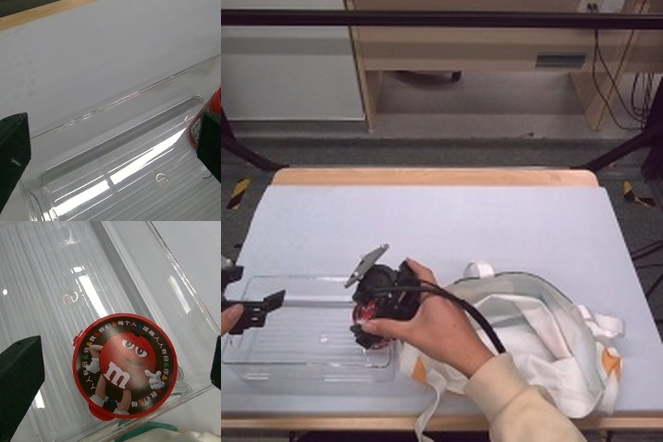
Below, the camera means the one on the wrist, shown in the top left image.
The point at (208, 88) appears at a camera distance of 32 centimeters.
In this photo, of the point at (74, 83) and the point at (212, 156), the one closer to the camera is the point at (212, 156).
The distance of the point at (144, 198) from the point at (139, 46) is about 25 centimeters.
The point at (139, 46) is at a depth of 36 centimeters.
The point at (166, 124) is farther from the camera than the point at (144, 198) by 5 centimeters.
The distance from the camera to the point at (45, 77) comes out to 31 centimeters.
